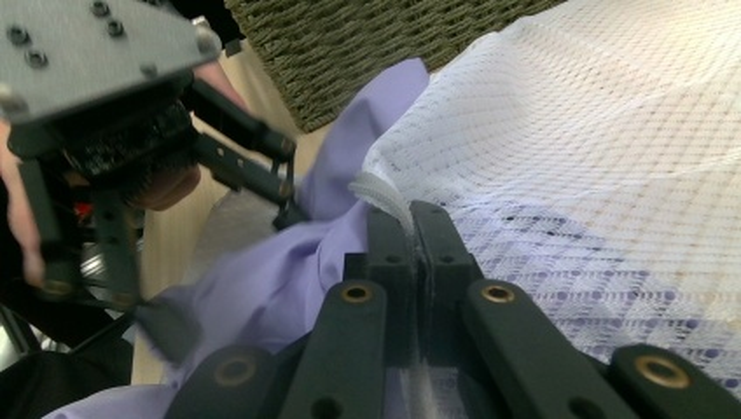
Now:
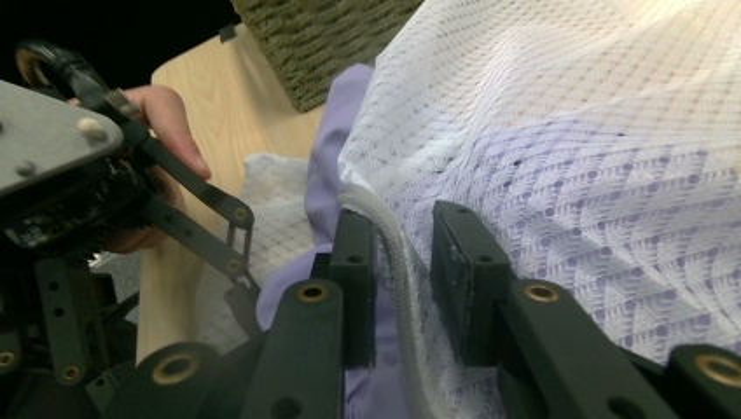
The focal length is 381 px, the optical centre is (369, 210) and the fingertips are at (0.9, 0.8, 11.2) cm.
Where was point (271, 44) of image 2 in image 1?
[277, 65]
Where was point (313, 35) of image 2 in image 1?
[319, 56]
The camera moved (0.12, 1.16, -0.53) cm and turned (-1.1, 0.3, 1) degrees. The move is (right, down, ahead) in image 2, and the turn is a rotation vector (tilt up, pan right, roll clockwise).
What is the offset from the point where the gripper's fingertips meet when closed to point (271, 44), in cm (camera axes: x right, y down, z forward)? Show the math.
Same point in image 1: (277, 65)
Lens distortion: small
With the camera's turn undone = (277, 65) rotated by (1.1, -0.3, -1) degrees = (272, 58)
Parallax in y = 58 - 44 = 14 px
Pixels from centre = 58 - 210 = -152 px
Depth = (focal length * move down - pixels from centre * move ahead) / parallax = (381 * 1.16 - (-152) * (-0.53)) / 14 = (441.96 - 80.56) / 14 = 361.4 / 14 = 25.8 cm
Right of the camera = (x - centre x) * depth / focal length = (271 - 369) * 25.8 / 381 = -6.6 cm
Down from the camera = (y - centre y) * depth / focal length = (44 - 210) * 25.8 / 381 = -11.2 cm
Offset = (right, down, depth) - fingertips = (-6.6, -11.2, 25.8) - (0.9, 0.8, 11.2) = (-7.5, -12.0, 14.6) cm
If I closed now, would that point be between the fingertips? no
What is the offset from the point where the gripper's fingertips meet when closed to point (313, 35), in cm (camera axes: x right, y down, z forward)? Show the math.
Same point in image 1: (319, 56)
Lens distortion: small
With the camera's turn undone = (319, 56) rotated by (1.1, -0.3, -1) degrees = (314, 48)
Parallax in y = 48 - 35 = 13 px
Pixels from centre = 48 - 210 = -162 px
Depth = (focal length * move down - pixels from centre * move ahead) / parallax = (381 * 1.16 - (-162) * (-0.53)) / 13 = (441.96 - 85.86) / 13 = 356.1 / 13 = 27.4 cm
Right of the camera = (x - centre x) * depth / focal length = (313 - 369) * 27.4 / 381 = -4.0 cm
Down from the camera = (y - centre y) * depth / focal length = (35 - 210) * 27.4 / 381 = -12.6 cm
Offset = (right, down, depth) - fingertips = (-4.0, -12.6, 27.4) - (0.9, 0.8, 11.2) = (-4.9, -13.4, 16.2) cm
If I closed now, would that point be between the fingertips? no
